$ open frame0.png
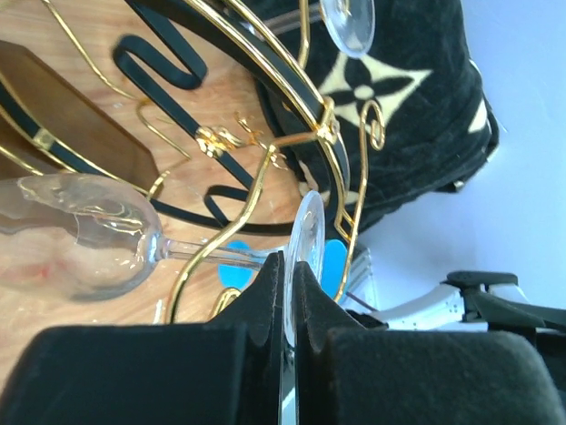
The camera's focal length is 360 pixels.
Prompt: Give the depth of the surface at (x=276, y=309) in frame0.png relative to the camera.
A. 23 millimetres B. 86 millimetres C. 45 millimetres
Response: B

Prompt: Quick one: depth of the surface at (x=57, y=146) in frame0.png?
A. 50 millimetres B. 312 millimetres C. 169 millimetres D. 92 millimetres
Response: B

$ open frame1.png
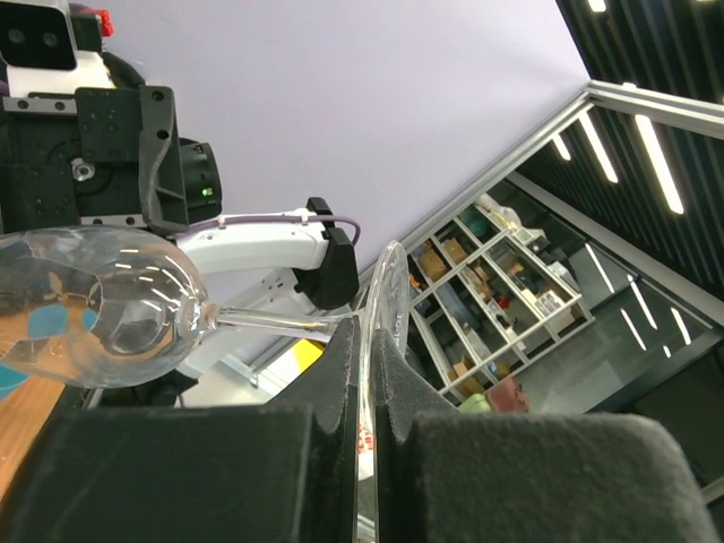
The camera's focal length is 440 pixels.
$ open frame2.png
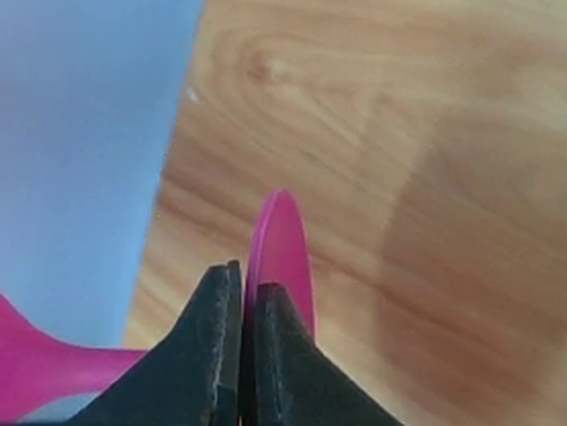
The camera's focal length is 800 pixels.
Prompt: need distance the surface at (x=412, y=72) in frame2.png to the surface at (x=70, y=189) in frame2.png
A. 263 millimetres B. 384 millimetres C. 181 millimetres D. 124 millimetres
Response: C

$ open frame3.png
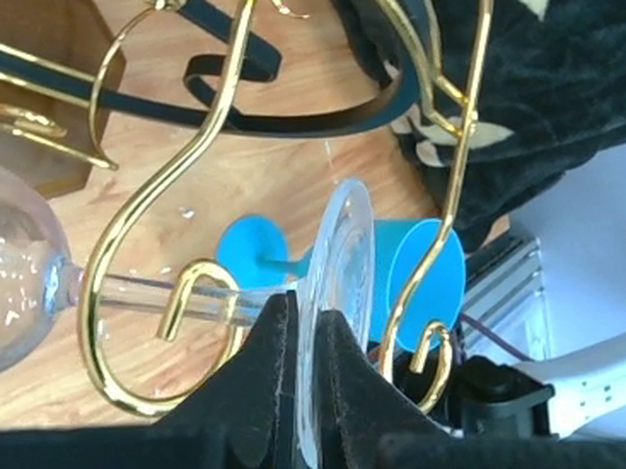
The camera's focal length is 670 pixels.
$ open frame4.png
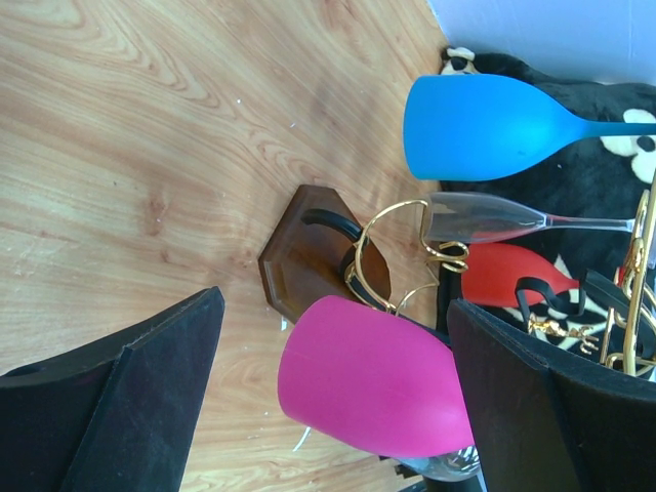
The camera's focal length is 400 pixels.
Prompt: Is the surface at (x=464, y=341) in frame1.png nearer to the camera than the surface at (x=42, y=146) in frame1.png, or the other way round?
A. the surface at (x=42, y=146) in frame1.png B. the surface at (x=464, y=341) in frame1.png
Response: A

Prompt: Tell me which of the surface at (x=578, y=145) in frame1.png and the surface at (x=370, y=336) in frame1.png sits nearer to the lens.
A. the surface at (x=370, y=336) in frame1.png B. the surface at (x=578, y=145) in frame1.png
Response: A

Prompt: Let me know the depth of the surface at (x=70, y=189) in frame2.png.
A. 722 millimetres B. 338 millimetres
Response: B

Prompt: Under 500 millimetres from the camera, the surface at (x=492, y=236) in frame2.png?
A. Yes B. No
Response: A

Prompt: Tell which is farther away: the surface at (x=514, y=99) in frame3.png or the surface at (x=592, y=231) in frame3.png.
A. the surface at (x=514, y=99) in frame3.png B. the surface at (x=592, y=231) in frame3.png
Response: B

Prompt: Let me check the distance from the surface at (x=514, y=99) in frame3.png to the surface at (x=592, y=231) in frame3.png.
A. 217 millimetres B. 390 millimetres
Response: B

